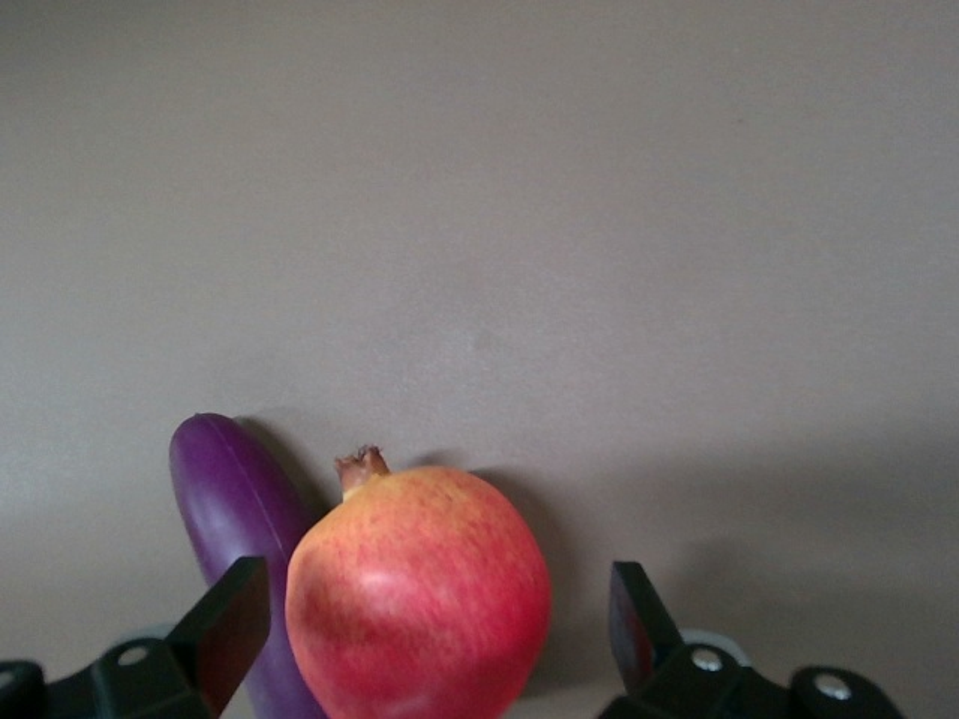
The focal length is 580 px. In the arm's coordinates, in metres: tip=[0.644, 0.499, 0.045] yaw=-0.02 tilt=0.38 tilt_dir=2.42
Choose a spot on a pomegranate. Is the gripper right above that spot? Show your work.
Pomegranate: pixel (417, 584)
Where the gripper would land: (445, 572)
Gap right in the picture ≈ 0.001 m
Gap up in the picture ≈ 0.002 m
Picture right, in the arm's axes = (cos(yaw), sin(yaw)) = (cos(-0.02), sin(-0.02)) = (1.000, -0.020)
Picture up, in the arm's axes = (-sin(yaw), cos(yaw)) = (0.020, 1.000)
Move = gap right × picture right + gap up × picture up = 0.001 × (1.000, -0.020) + 0.002 × (0.020, 1.000) = (0.001, 0.002) m
New position = tip + move = (0.644, 0.499) + (0.001, 0.002) = (0.645, 0.501) m
Distance to move = √(0.001² + 0.002²) = 0.002 m
Lined up (within 0.02 m)? 0.002 < 0.02, so yes
